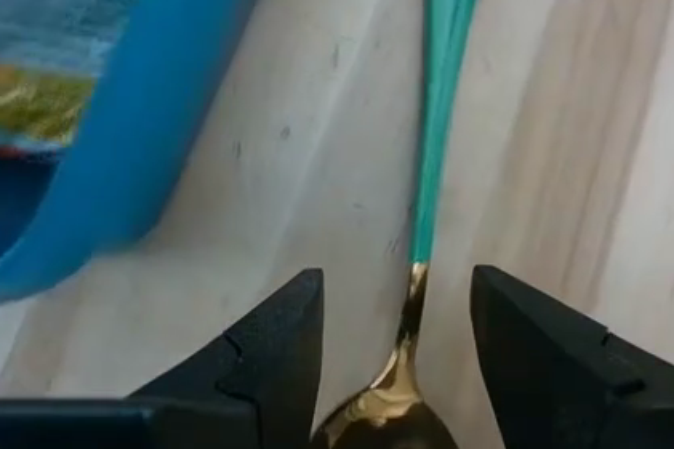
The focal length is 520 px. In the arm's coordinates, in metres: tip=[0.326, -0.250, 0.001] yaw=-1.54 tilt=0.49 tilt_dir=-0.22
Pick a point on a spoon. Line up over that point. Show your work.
Spoon: pixel (386, 417)
Going straight down, the gripper lands at: (387, 285)
Error right in the image ~ -0.001 m
Error up in the image ~ -0.030 m
Image right, in the arm's axes = (cos(yaw), sin(yaw)) = (cos(-1.54), sin(-1.54)) = (0.031, -1.000)
Image up, in the arm's axes = (-sin(yaw), cos(yaw)) = (1.000, 0.031)
Move = error right * image right + error up * image up = -0.001 * (0.031, -1.000) + (-0.030) * (1.000, 0.031) = (-0.030, 0.000) m
New position = tip + move = (0.326, -0.250) + (-0.030, 0.000) = (0.296, -0.250) m
Length of the move = sqrt((-0.030)**2 + 0.000**2) = 0.030 m
Already lined up (within 0.02 m)? 0.030 >= 0.02, so no
